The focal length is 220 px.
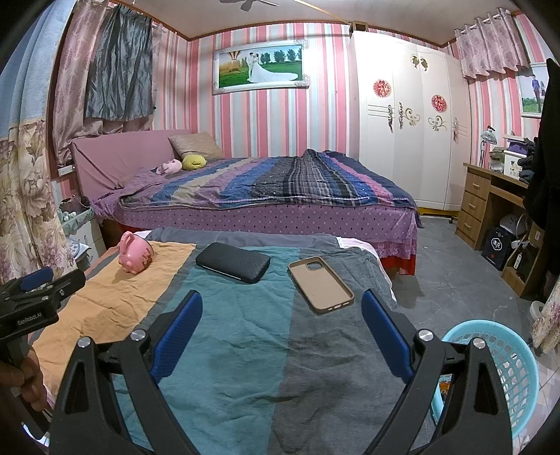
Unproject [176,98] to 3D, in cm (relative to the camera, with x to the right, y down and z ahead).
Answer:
(-142.8, -181.4, 231.3)

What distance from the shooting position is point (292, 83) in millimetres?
2320

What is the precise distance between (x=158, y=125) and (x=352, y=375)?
9.314ft

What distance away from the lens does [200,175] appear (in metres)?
1.50

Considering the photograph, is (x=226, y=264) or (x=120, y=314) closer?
(x=120, y=314)

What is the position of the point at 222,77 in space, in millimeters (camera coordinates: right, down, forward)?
(-800, -2103, 2365)

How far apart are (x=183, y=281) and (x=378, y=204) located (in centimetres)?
83.7

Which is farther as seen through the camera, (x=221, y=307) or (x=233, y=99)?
(x=233, y=99)

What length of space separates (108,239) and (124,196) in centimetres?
41.6

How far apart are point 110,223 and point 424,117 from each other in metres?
3.06

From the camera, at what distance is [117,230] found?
3.825 feet

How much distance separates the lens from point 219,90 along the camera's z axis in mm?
2446

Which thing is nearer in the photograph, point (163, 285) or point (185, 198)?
point (163, 285)

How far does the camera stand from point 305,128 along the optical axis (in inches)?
100.75

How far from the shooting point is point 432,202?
2072 mm

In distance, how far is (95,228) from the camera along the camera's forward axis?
3.670ft

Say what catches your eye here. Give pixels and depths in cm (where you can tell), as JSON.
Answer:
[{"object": "cloth", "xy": [224, 336], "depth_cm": 27.5}, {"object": "basket", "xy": [515, 363]}]

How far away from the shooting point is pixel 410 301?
939 mm
